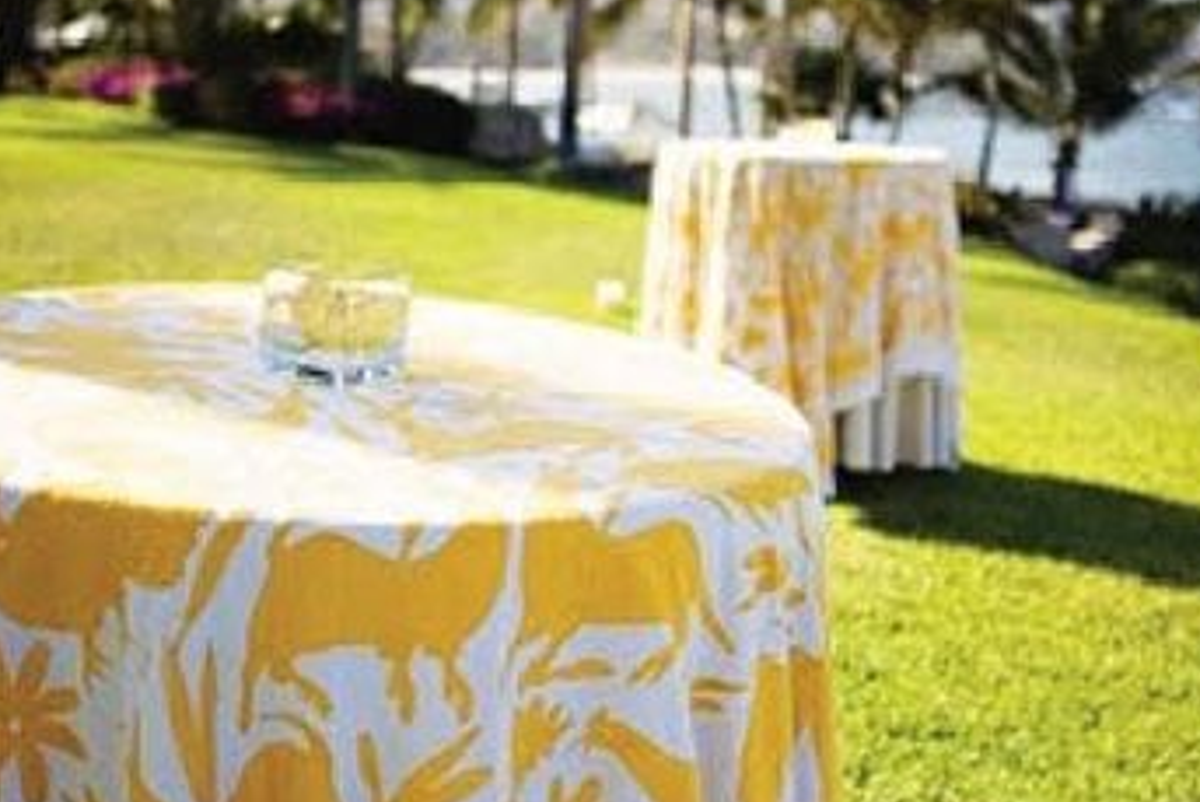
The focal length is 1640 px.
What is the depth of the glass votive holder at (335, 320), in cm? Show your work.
Opposite edges: (257, 327), (410, 327)
Real size ≈ 15.7 cm
Apparent size = 410 − 257 = 153 px
Depth = focal length × real size ÷ apparent size = 1640 × 15.7 ÷ 153 = 168.3 cm
